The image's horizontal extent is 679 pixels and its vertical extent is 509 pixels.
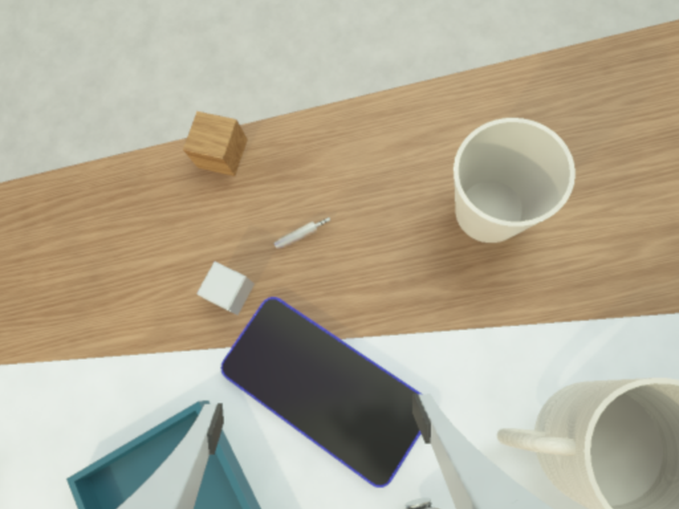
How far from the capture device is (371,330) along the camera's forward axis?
0.410 metres

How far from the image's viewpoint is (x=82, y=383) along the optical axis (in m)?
0.418

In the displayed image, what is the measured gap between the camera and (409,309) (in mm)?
412

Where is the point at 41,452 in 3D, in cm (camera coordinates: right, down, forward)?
(-24.4, 16.3, 40.6)

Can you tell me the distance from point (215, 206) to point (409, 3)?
134.2 cm

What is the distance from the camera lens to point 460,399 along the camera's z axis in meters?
0.391

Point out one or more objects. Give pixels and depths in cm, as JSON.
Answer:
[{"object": "cup", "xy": [509, 178], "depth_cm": 41.9}, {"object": "cube", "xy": [226, 288], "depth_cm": 39.9}, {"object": "mug", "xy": [642, 451], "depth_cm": 36.8}, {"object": "plug", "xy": [299, 233], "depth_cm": 42.7}, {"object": "phone", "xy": [325, 390], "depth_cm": 39.3}]

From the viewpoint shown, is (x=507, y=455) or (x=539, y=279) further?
(x=539, y=279)

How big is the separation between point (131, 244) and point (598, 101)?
41.9 centimetres

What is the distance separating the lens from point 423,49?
1507 mm

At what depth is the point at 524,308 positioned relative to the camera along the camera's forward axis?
1.330 feet

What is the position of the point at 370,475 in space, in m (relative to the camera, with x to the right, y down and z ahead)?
(0.023, 0.163, 0.374)

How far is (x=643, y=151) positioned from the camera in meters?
0.430

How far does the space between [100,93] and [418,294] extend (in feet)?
4.917

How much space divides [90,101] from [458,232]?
1.496 m

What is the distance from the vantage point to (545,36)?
1.484 m

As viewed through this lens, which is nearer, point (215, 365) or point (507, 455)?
point (507, 455)
